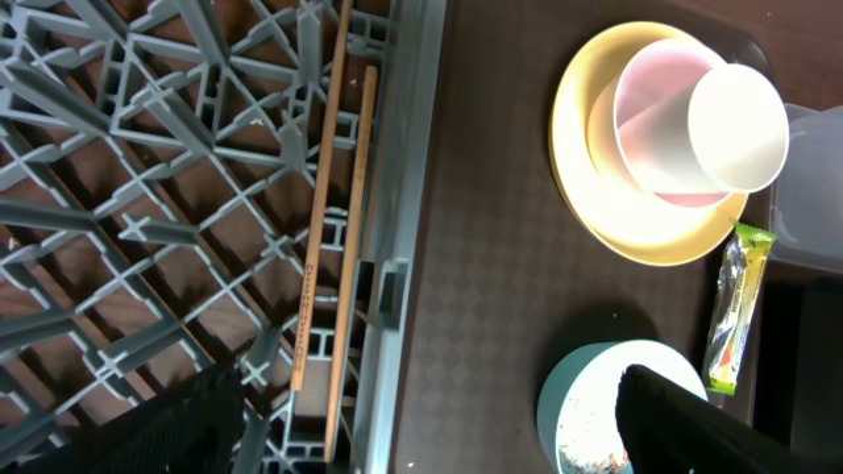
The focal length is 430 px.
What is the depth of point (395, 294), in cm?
19.3
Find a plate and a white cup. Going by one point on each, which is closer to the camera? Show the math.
Plate: at (663, 235), depth ≈ 33.0 cm
White cup: at (704, 144), depth ≈ 24.4 cm
Compare the depths: 24.4 < 33.0
Closer: white cup
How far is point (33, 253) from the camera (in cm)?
22.8
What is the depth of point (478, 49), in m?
0.305
